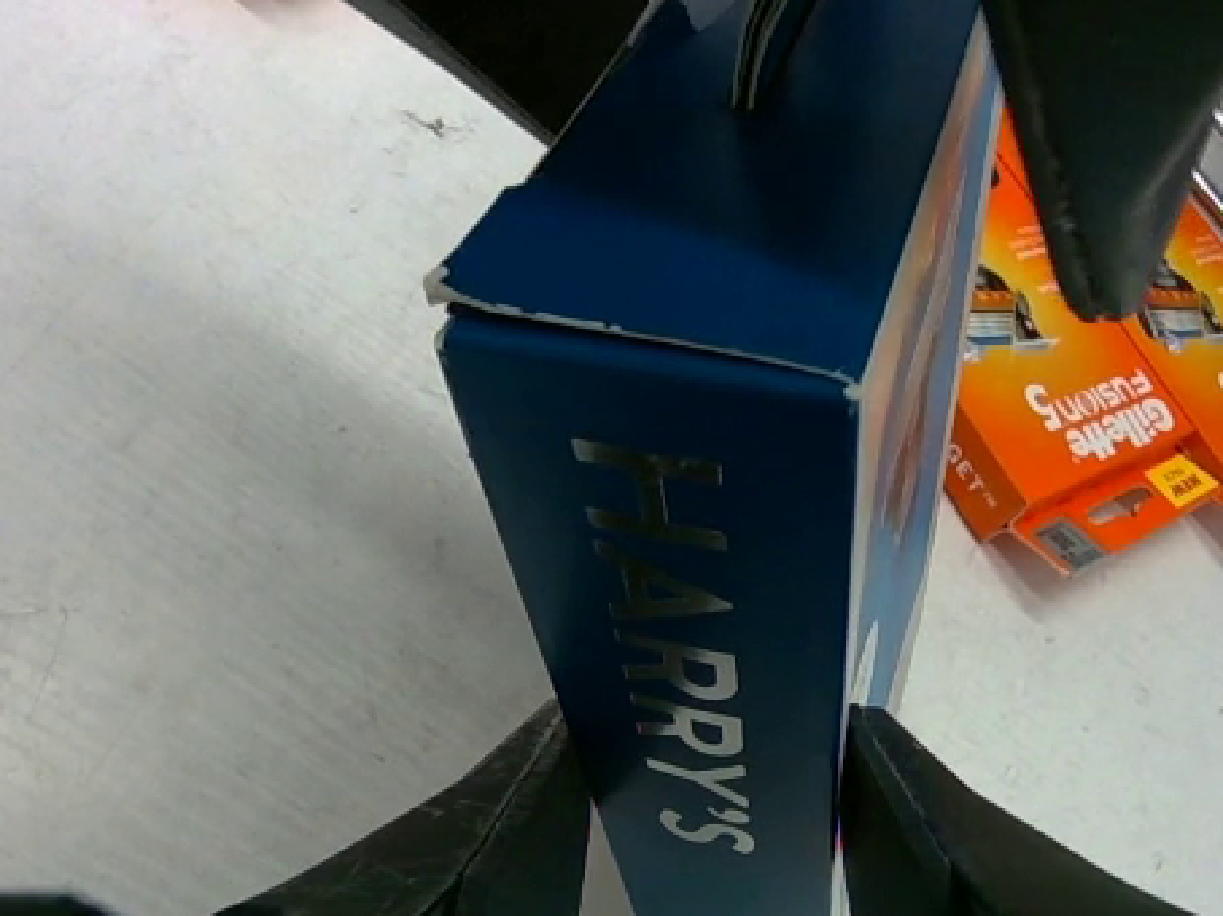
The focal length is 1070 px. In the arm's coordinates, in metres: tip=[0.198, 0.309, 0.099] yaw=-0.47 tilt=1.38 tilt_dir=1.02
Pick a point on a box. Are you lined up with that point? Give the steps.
Box: at (701, 351)
Where the gripper would land, going straight down: (696, 712)
Offset right in the image ~ -0.029 m
Offset up in the image ~ -0.005 m (measured in the arm's xy plane; from this camera angle, the point appears above the landing spot)
Image right, in the arm's axes = (cos(yaw), sin(yaw)) = (cos(-0.47), sin(-0.47)) = (0.892, -0.453)
Image up, in the arm's axes = (-sin(yaw), cos(yaw)) = (0.453, 0.892)
Move = offset right * image right + offset up * image up = -0.029 * (0.892, -0.453) + (-0.005) * (0.453, 0.892) = (-0.028, 0.009) m
Target = tip + move = (0.198, 0.309) + (-0.028, 0.009) = (0.170, 0.318) m
Distance to move = sqrt((-0.028)**2 + 0.009**2) = 0.029 m
Lined up (within 0.02 m)? 0.029 >= 0.02, so no
